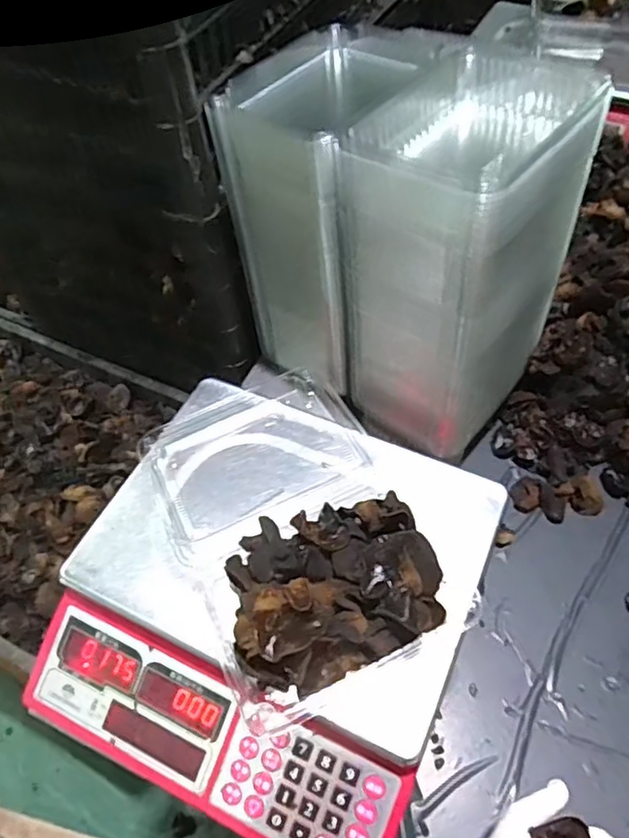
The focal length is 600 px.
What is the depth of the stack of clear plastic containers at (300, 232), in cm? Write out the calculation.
Edge pixels: (381, 27), (271, 362)
Actual span ~ 35.9 cm
Span in the image = sqrt((381 - 271)**2 + (362 - 27)**2) = 353 px
Distance from the camera = focal length * actual span / span in the image = 600 * 35.9 / 353 = 61.0 cm
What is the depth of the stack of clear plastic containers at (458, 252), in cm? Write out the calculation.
Edge pixels: (506, 47), (391, 436)
Actual span ~ 36.8 cm
Span in the image = sqrt((506 - 391)**2 + (436 - 47)**2) = 406 px
Distance from the camera = focal length * actual span / span in the image = 600 * 36.8 / 406 = 54.4 cm
